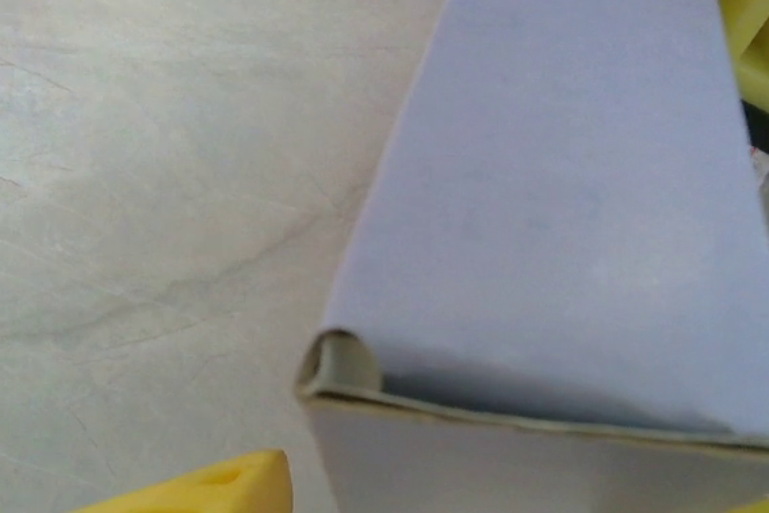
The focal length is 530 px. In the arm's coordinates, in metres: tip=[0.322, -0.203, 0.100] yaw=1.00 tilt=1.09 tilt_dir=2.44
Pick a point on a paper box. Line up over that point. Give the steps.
Paper box: at (566, 364)
Where the gripper would land: (430, 480)
Offset right in the image ≈ -0.007 m (measured parallel to the ground, though from here the point appears right of the landing spot)
Offset up in the image ≈ -0.011 m (measured parallel to the ground, though from here the point appears above the landing spot)
Image right, in the arm's axes = (cos(yaw), sin(yaw)) = (cos(1.00), sin(1.00)) = (0.540, 0.841)
Image up, in the arm's axes = (-sin(yaw), cos(yaw)) = (-0.841, 0.540)
Move = offset right × image right + offset up × image up = -0.007 × (0.540, 0.841) + (-0.011) × (-0.841, 0.540) = (0.005, -0.012) m
Target = tip + move = (0.322, -0.203) + (0.005, -0.012) = (0.327, -0.215) m
Distance to move = √(0.005² + (-0.012)²) = 0.013 m
Lined up to begin with (within 0.02 m)? 0.013 < 0.02, so yes
